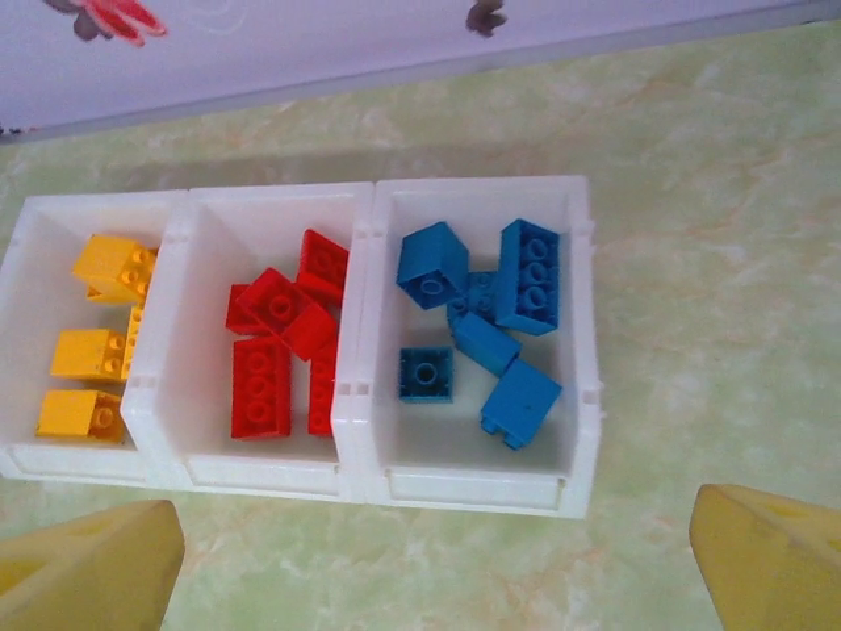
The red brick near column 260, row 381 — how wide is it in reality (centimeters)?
approximately 4 cm
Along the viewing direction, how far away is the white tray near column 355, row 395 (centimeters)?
approximately 26 cm
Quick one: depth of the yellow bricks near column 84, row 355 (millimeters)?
approximately 345 mm
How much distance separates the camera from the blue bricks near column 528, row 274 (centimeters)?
approximately 30 cm
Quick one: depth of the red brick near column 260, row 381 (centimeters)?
approximately 33 cm
